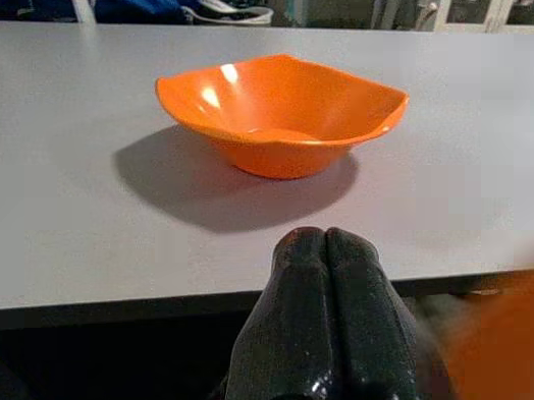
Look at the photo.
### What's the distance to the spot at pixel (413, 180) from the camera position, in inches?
13.0in.

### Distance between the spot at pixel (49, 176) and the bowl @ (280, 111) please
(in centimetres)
20.0cm.

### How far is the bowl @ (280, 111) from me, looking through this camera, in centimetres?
39.0cm.

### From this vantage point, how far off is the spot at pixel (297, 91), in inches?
15.4in.

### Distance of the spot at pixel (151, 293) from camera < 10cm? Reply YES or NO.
NO.

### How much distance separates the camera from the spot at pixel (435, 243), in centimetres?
26.6cm.

